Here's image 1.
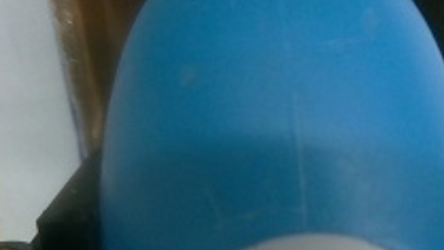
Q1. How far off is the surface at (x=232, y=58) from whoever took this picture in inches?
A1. 2.8 inches

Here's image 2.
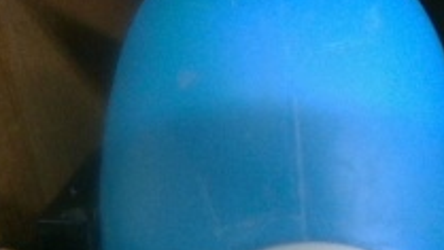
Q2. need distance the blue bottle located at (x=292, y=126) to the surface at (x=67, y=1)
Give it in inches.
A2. 2.9 inches

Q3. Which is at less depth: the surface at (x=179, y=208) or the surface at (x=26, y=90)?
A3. the surface at (x=179, y=208)

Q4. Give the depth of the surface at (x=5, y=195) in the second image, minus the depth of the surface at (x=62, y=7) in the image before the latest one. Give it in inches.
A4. -1.5 inches

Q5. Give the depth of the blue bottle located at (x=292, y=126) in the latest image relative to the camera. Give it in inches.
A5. 2.6 inches

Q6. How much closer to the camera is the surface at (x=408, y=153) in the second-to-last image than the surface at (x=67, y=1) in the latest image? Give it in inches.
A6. 1.7 inches

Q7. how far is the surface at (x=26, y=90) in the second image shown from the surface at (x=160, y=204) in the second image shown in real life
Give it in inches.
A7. 1.6 inches

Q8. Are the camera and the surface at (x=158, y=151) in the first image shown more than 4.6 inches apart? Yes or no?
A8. no

